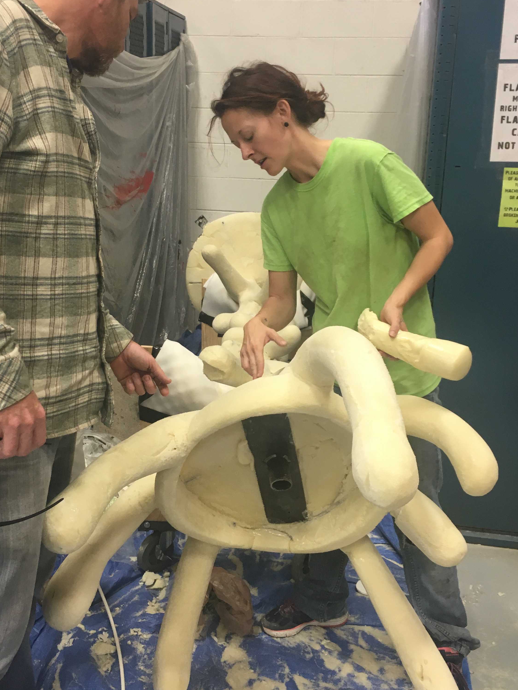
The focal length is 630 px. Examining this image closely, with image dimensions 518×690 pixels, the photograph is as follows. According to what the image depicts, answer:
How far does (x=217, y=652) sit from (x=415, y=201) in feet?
3.78

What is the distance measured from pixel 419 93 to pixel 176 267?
128 centimetres

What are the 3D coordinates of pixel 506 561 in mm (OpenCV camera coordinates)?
(776, 679, 2058)

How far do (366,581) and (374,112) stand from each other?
90.5 inches

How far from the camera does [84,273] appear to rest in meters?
1.00

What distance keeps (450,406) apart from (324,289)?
0.88m

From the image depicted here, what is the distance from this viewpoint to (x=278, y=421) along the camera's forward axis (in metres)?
1.14

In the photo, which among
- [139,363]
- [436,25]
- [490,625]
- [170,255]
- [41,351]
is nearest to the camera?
[41,351]

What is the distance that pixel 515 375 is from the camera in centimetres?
203

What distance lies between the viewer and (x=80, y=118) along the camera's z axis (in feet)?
3.22

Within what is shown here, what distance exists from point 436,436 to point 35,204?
737 millimetres

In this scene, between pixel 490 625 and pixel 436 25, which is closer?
pixel 490 625

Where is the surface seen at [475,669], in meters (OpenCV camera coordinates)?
(0.53, 0.79, 1.61)

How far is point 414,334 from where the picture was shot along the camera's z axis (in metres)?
1.11

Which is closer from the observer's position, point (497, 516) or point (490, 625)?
point (490, 625)

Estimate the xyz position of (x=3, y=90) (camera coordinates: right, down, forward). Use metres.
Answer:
(-0.35, -0.35, 0.83)

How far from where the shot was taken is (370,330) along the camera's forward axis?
3.60ft

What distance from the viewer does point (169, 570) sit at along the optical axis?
1.83m

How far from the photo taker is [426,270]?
4.08 feet

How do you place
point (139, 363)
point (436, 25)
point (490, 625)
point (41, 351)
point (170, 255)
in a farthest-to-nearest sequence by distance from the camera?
point (170, 255), point (436, 25), point (490, 625), point (139, 363), point (41, 351)

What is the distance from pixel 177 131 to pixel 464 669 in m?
2.35

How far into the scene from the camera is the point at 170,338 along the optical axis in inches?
115

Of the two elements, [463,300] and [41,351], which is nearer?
[41,351]
